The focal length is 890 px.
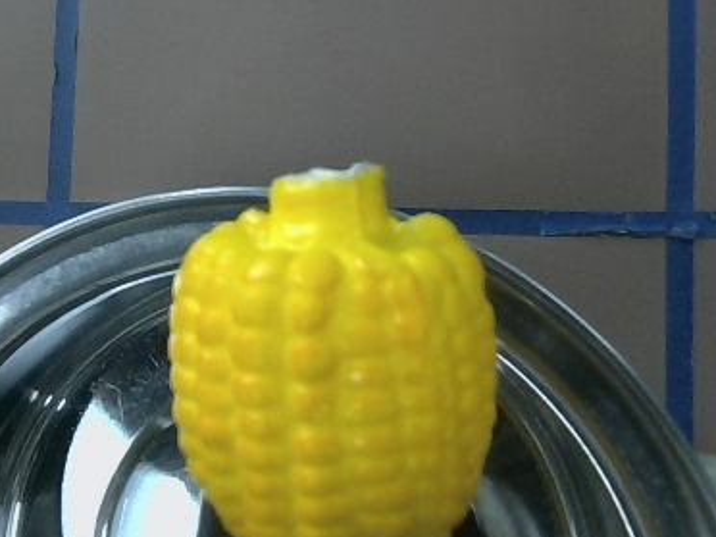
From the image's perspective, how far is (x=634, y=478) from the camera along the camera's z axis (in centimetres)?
21.9

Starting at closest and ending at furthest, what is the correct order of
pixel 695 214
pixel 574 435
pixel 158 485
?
1. pixel 574 435
2. pixel 158 485
3. pixel 695 214

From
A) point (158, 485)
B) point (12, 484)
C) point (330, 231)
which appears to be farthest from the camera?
point (158, 485)

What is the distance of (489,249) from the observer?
349 mm

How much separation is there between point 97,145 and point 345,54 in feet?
0.35

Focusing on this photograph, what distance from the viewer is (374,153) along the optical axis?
352 mm

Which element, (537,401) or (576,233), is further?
(576,233)

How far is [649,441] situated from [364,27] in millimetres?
204

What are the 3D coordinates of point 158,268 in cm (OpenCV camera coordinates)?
(-5.3, 0.0, 23.6)

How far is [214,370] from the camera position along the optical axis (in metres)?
0.13

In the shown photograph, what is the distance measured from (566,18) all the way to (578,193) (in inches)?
2.69

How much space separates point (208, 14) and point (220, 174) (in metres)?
0.07

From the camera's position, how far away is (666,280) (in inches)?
13.61

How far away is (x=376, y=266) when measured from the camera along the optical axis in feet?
0.43

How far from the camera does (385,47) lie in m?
0.35

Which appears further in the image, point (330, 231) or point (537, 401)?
point (537, 401)

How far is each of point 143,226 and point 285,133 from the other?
0.452 feet

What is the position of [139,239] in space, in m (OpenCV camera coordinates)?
(-0.057, -0.007, 0.228)

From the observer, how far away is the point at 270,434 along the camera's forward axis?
0.433ft

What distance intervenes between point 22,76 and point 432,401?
28.9 centimetres

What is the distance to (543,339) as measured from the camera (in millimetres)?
222

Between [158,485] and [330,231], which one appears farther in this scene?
[158,485]

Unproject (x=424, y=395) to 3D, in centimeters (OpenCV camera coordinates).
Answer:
(0.9, 1.8, 13.3)
